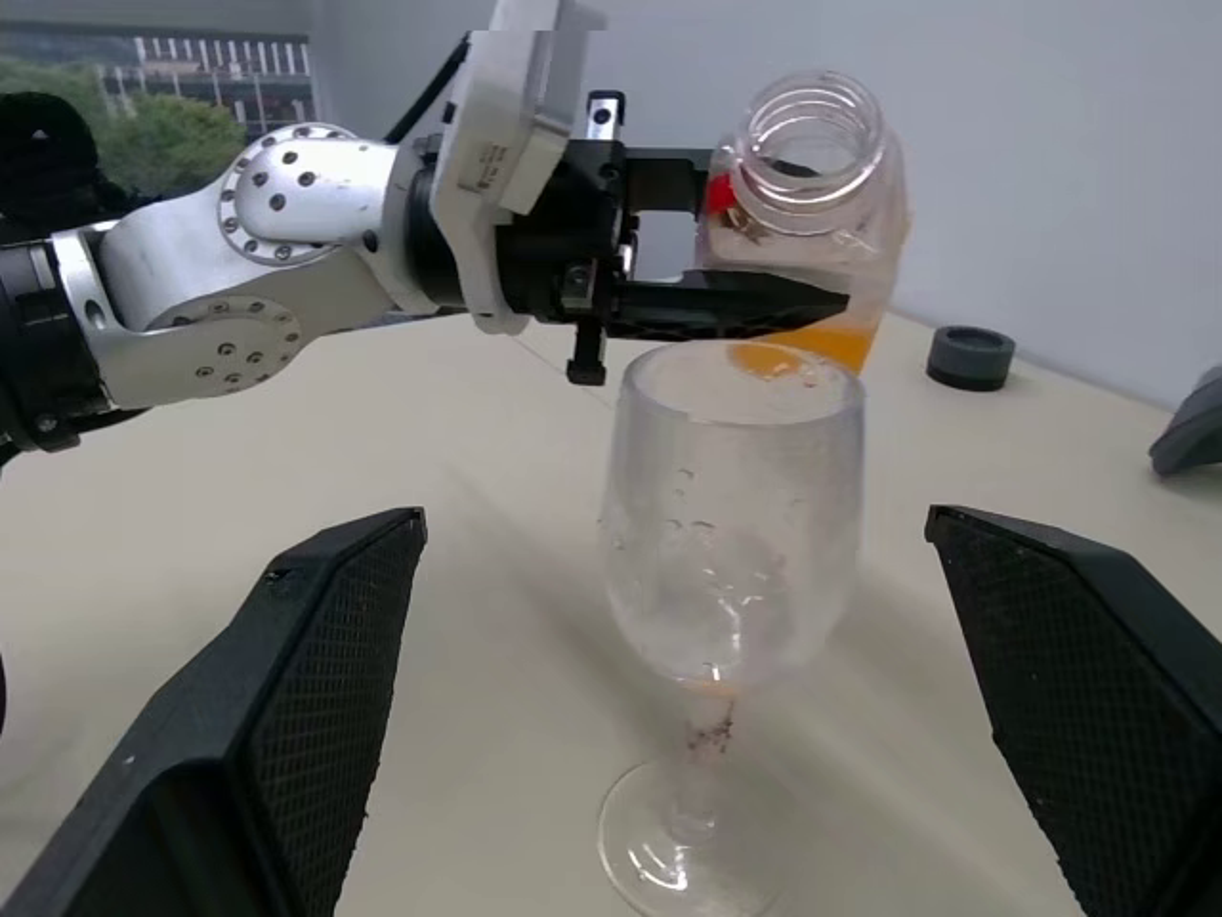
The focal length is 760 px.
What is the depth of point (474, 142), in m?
0.19
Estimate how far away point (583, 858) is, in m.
0.27
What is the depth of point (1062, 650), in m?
0.07
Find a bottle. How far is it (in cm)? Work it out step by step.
Position in the image: (804, 199)
Opposite edges: (711, 171), (902, 243)
Apparent size = √((902 − 711)² + (243 − 171)²) = 204 px
True size ≈ 6.0 cm
Distance from the camera = focal length × true size / apparent size = 760 × 6.0 / 204 = 22.4 cm
